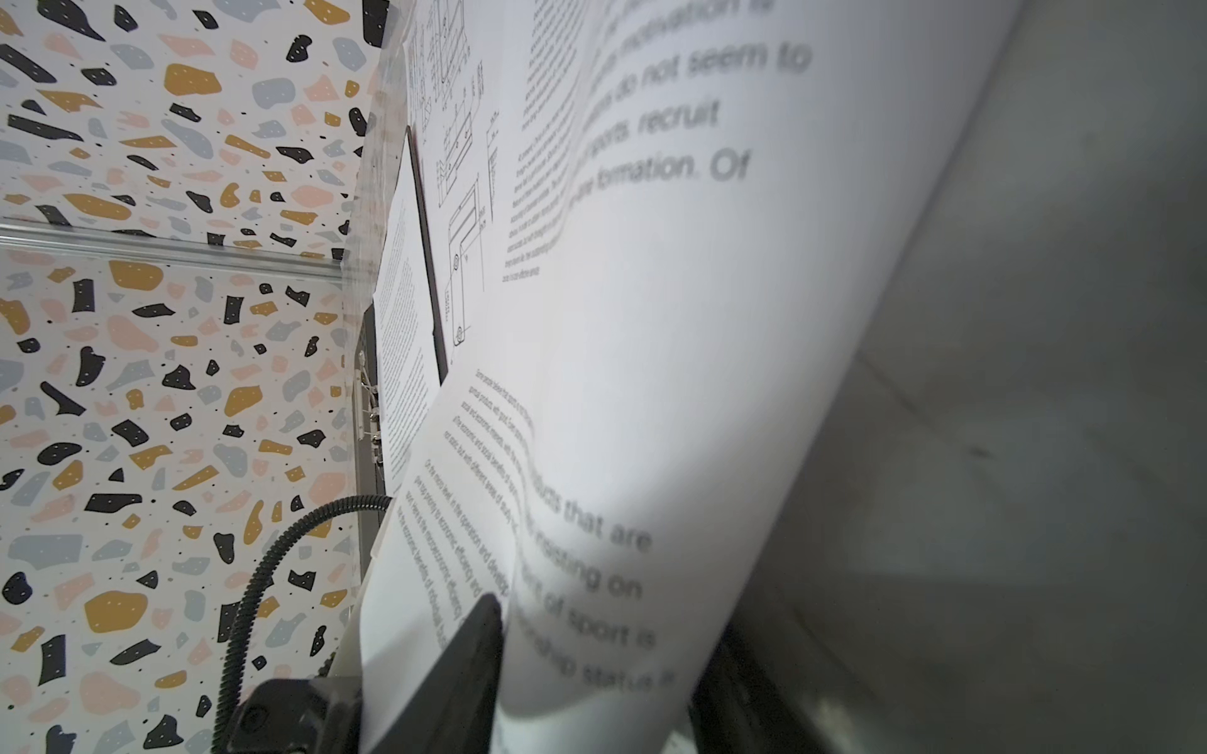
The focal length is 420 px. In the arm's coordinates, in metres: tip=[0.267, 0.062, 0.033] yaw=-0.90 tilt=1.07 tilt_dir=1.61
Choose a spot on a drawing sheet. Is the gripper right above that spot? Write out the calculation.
Drawing sheet: at (727, 145)
Spot straight below the gripper: (662, 589)
Gap right in the image: about 0.048 m
Gap up in the image: about 0.075 m
Image right, in the arm's axes = (cos(yaw), sin(yaw)) = (cos(-0.90), sin(-0.90)) = (0.622, -0.783)
Image up, in the arm's axes = (-sin(yaw), cos(yaw)) = (0.783, 0.622)
Move = gap right * image right + gap up * image up = 0.048 * (0.622, -0.783) + 0.075 * (0.783, 0.622) = (0.089, 0.009) m
Goal = tip + move = (0.267, 0.062) + (0.089, 0.009) = (0.356, 0.071) m
Distance to move = sqrt(0.089^2 + 0.009^2) = 0.089 m
Lined up (within 0.02 m)? 0.089 >= 0.02, so no
